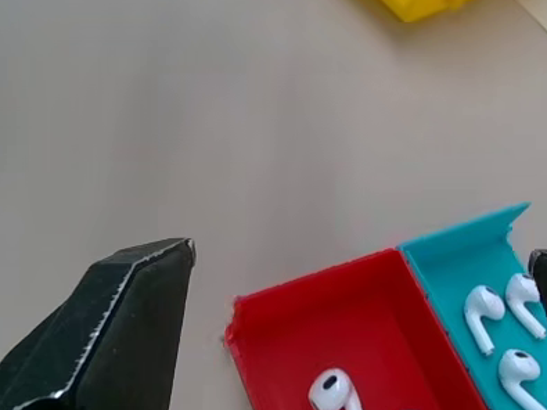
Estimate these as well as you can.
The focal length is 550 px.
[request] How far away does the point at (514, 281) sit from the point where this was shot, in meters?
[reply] 0.238 m
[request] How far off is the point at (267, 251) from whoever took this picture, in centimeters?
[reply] 23.8 cm
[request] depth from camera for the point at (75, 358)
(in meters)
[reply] 0.062 m
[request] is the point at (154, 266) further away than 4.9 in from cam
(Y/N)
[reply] N
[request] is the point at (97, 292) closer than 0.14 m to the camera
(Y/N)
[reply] Y
